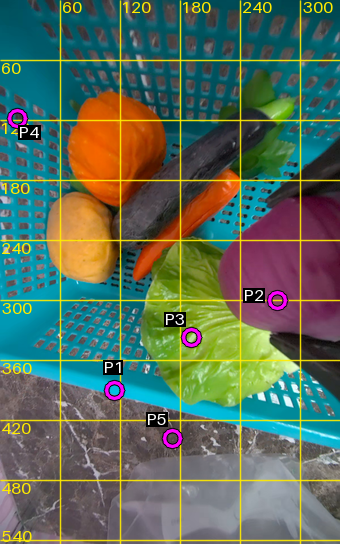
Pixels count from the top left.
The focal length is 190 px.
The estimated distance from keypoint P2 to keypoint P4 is 8.5 inches.
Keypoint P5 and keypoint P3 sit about 11.6 inches from each other.
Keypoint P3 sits 5.0 inches from the camera.
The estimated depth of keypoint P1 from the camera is 6.2 inches.
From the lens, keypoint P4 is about 5.9 inches away.
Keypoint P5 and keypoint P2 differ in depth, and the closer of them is keypoint P2.
